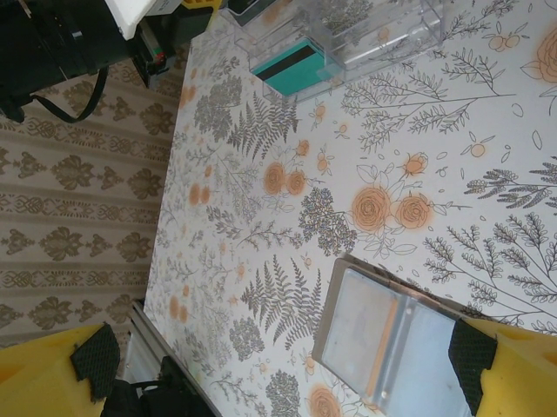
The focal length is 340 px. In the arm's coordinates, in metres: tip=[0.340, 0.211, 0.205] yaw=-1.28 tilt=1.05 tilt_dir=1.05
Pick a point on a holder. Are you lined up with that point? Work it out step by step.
Holder: at (387, 340)
Going straight down, the gripper lands at: (514, 308)
Offset right in the image ≈ -0.089 m
Offset up in the image ≈ -0.026 m
Image right, in the arm's axes = (cos(yaw), sin(yaw)) = (cos(-1.28), sin(-1.28)) = (0.287, -0.958)
Image up, in the arm's axes = (-sin(yaw), cos(yaw)) = (0.958, 0.287)
Move = offset right × image right + offset up × image up = -0.089 × (0.287, -0.958) + (-0.026) × (0.958, 0.287) = (-0.050, 0.078) m
Goal = tip + move = (0.340, 0.211) + (-0.050, 0.078) = (0.290, 0.289) m
Length of the move = √((-0.050)² + 0.078²) = 0.093 m
Lined up (within 0.02 m)? 0.093 ≥ 0.02, so no
